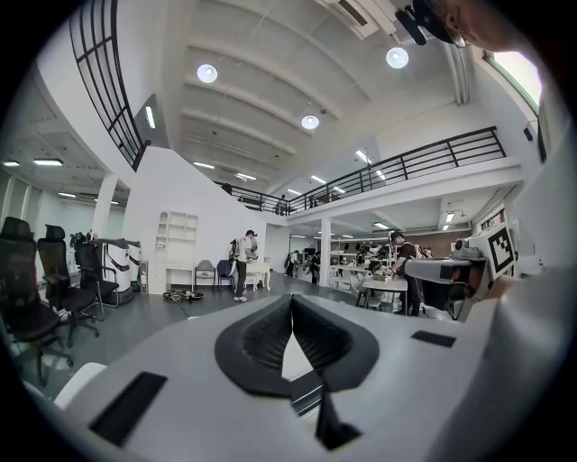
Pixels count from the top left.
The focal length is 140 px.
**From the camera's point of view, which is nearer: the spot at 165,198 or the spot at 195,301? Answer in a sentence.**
Looking at the spot at 165,198 and the spot at 195,301, the camera sits closer to the spot at 195,301.

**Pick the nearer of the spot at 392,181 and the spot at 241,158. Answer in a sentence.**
Measured from the camera, the closer of the spot at 392,181 and the spot at 241,158 is the spot at 392,181.

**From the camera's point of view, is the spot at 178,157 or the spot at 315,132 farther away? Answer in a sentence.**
Measured from the camera, the farther of the spot at 315,132 and the spot at 178,157 is the spot at 315,132.

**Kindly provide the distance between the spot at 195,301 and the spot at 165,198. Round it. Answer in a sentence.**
The segment joining the spot at 195,301 and the spot at 165,198 has a length of 2.5 m.

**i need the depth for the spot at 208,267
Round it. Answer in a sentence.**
The photo places the spot at 208,267 at a depth of 3.1 m.

